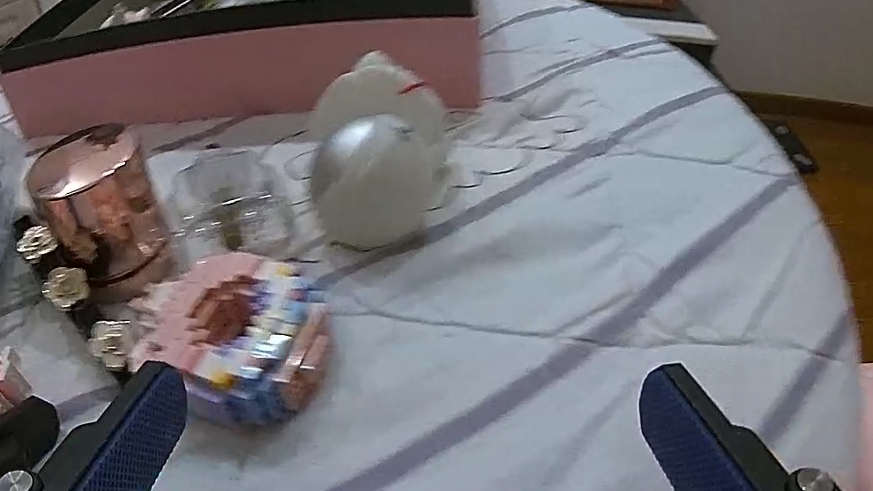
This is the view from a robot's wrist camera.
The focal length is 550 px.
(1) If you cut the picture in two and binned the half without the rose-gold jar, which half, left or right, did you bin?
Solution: right
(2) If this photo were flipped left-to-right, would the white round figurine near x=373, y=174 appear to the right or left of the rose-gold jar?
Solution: left
